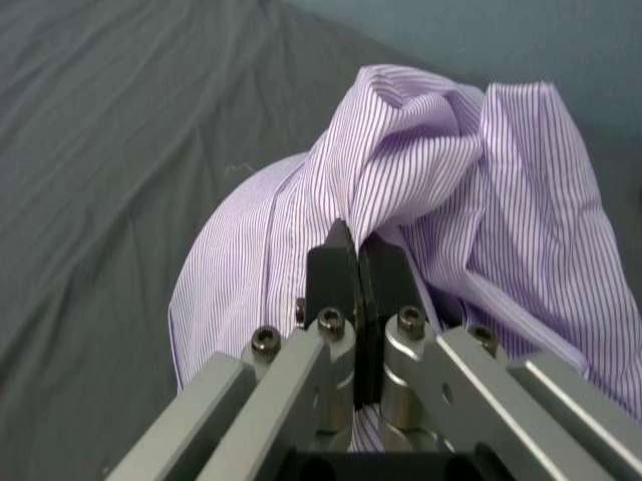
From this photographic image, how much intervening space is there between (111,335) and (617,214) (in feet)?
1.484

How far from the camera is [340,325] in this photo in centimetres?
9.1

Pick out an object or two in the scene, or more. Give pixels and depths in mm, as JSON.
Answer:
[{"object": "shirt", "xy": [452, 190], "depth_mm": 134}]

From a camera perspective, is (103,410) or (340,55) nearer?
(103,410)

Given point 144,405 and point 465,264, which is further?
point 144,405

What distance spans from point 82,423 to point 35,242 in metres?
0.165

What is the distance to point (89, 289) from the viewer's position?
0.965ft

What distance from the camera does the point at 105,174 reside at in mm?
358

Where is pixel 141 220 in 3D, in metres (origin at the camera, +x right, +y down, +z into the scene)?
(-0.177, -0.015, 0.325)

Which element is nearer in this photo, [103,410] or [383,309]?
[383,309]

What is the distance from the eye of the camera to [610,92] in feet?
1.206

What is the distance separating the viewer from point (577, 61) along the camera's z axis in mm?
374

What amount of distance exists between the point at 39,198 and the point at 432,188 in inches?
16.10

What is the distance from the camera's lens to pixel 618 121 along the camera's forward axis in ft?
1.229

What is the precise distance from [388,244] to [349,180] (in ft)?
0.085

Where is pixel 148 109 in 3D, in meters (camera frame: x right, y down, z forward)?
(-0.214, -0.125, 0.410)

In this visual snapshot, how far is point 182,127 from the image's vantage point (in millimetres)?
390

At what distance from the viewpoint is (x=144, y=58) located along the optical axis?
0.469m
